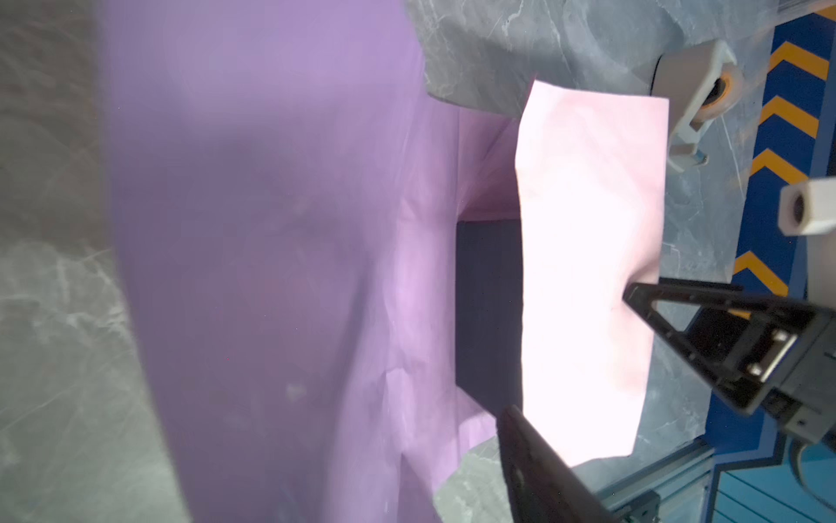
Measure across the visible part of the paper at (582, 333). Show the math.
Real size ≈ 24.1 cm
Edges: (577, 464), (593, 92)
Size in pixels = sqrt((593 - 577)^2 + (464 - 92)^2) = 372 px
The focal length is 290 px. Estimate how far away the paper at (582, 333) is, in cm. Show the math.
Depth = focal length * real size / size in pixels = 290 * 24.1 / 372 = 18.8 cm
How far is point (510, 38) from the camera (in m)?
0.23
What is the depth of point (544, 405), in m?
0.18
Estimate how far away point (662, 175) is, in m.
0.20
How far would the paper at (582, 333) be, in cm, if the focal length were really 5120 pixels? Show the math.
Depth = focal length * real size / size in pixels = 5120 * 24.1 / 372 = 331.7 cm
